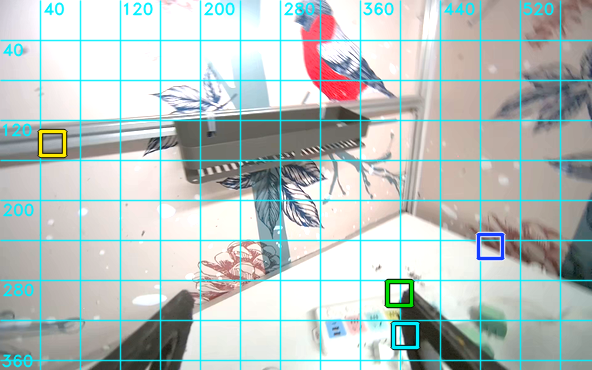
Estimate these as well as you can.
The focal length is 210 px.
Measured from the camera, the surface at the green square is 20 inches away.
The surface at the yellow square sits 13 inches from the camera.
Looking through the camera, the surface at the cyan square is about 4 inches away.
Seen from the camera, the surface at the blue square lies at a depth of 27 inches.
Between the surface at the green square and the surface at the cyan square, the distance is 20 inches.
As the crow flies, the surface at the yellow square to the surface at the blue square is 43 inches.
